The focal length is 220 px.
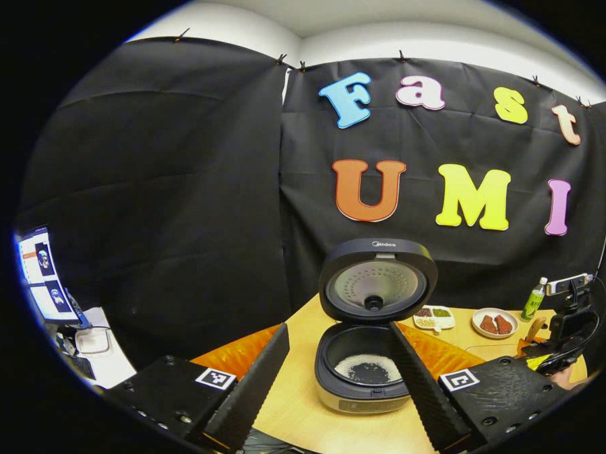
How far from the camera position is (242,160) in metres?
0.853

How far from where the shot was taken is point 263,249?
38.53 inches

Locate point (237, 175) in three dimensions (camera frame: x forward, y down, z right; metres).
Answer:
(0.852, -0.242, -0.280)

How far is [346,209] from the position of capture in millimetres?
911

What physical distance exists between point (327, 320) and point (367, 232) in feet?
1.491

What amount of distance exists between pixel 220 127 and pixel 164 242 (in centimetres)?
54.3

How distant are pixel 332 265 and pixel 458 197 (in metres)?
0.701

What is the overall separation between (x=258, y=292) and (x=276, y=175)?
2.054ft

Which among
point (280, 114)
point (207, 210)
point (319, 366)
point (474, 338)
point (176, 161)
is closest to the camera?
point (319, 366)

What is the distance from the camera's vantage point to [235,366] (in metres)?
0.084

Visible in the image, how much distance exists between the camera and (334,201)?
0.933 m

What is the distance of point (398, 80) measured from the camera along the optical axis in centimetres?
70.0

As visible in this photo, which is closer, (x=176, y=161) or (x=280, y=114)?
(x=176, y=161)

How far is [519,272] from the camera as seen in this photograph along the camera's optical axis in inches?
21.93

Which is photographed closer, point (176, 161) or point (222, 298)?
point (176, 161)

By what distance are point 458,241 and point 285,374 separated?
831 millimetres

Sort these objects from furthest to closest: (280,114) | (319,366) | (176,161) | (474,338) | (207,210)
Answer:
(280,114)
(207,210)
(176,161)
(474,338)
(319,366)

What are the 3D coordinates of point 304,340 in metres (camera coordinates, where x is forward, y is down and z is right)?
(0.546, 0.372, -0.011)

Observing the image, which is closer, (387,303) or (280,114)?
(387,303)

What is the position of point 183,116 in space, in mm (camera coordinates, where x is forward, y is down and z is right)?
(626, -471, -484)

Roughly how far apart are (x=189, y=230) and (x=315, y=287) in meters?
0.663

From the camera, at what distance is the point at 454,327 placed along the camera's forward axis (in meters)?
0.494

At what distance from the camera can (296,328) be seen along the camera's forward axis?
609mm
